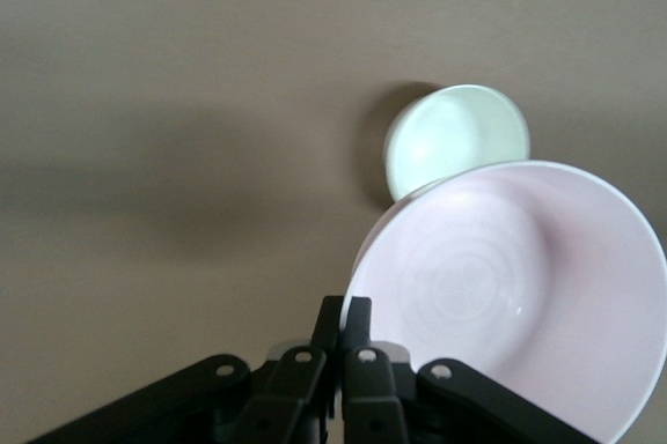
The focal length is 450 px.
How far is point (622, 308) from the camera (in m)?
0.165
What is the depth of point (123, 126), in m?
0.318
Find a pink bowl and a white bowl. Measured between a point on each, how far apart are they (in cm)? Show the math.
Pink bowl: at (527, 294), depth ≈ 19.0 cm
White bowl: at (457, 137), depth ≈ 37.8 cm
Offset across the image ≈ 8.1 cm
Depth offset = 37.8 - 19.0 = 18.8 cm
Straight-line distance = sqrt(offset across the image^2 + depth offset^2) = sqrt(8.1^2 + 18.8^2) = 20.5 cm
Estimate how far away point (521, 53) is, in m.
0.387
